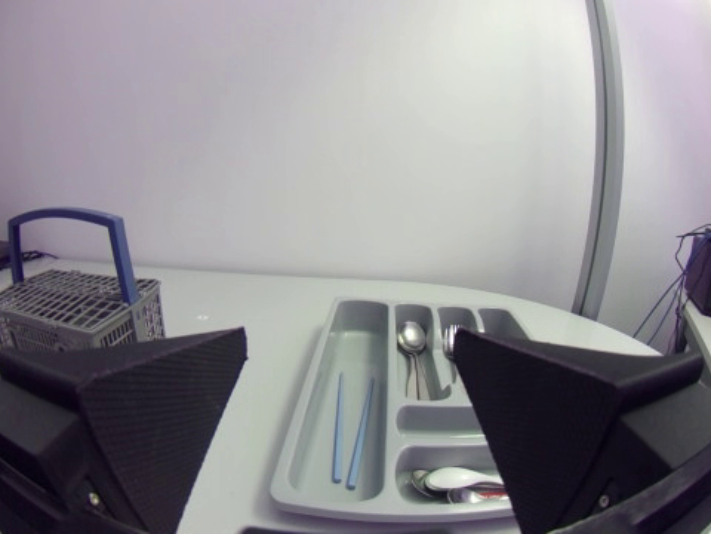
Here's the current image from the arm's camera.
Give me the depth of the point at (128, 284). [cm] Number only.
27.8

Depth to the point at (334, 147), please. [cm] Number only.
74.4

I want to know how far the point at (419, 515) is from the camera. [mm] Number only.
186

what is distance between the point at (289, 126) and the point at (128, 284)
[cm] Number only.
56.9

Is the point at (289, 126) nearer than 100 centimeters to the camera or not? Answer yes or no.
yes

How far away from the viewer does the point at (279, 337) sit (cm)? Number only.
50.3

